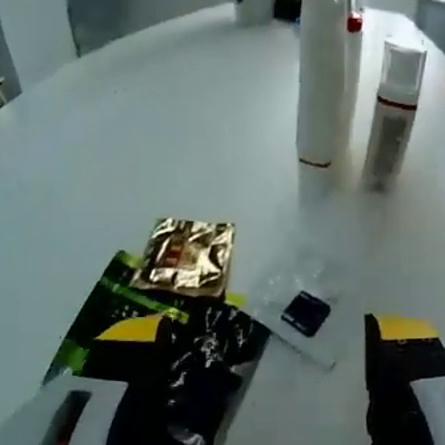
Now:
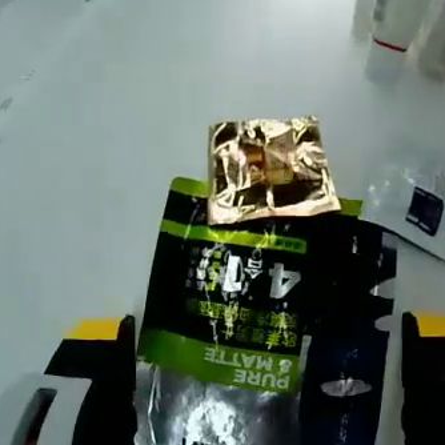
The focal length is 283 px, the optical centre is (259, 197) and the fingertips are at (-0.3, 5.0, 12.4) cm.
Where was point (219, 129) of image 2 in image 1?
[163, 223]
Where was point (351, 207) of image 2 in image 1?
[233, 298]
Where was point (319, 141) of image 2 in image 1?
[227, 244]
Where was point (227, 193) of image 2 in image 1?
[148, 269]
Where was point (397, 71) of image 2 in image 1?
[328, 186]
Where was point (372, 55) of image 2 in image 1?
[301, 172]
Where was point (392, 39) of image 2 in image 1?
[309, 156]
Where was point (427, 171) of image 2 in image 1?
[320, 278]
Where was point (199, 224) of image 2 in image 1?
[123, 285]
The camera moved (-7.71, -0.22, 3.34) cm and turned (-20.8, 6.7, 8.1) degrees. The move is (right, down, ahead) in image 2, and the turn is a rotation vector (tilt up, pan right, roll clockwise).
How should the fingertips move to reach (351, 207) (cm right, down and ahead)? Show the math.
In image 1: (233, 298)
Lens distortion: small
Corrected for the turn = (233, 298) rotated by (20.8, -6.7, -8.1) degrees = (208, 197)
Shift in x = 208 - 351 = -143 px
Pixels from centre = 208 - 259 = -51 px
Depth = (focal length × move right - pixels from centre × move ahead) / shift = (283 × (-7.71) - (-51) × 3.34) / (-143) = (-2181.93 - (-170.34)) / (-143) = -2011.59 / (-143) = 14.1 cm
Right of the camera = (x - centre x) × depth / focal length = (351 - 259) × 14.1 / 283 = 4.6 cm
Down from the camera = (y - centre y) × depth / focal length = (207 - 197) × 14.1 / 283 = 0.5 cm
Offset = (right, down, depth) - fingertips = (4.6, 0.5, 14.1) - (-0.3, 5.0, 12.4) = (4.9, -4.5, 1.7) cm
Between the fingers? no
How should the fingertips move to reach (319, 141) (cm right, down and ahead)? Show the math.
In image 1: (227, 244)
Lens distortion: small
Corrected for the turn = (227, 244) rotated by (20.8, -6.7, -8.1) degrees = (192, 147)
Shift in x = 192 - 319 = -127 px
Pixels from centre = 192 - 259 = -67 px
Depth = (focal length × move right - pixels from centre × move ahead) / shift = (283 × (-7.71) - (-67) × 3.34) / (-127) = (-2181.93 - (-223.78)) / (-127) = -1958.15 / (-127) = 15.4 cm
Right of the camera = (x - centre x) × depth / focal length = (319 - 259) × 15.4 / 283 = 3.3 cm
Down from the camera = (y - centre y) × depth / focal length = (141 - 197) × 15.4 / 283 = -3.0 cm
Offset = (right, down, depth) - fingertips = (3.3, -3.0, 15.4) - (-0.3, 5.0, 12.4) = (3.6, -8.0, 3.0) cm
Between the fingers? no
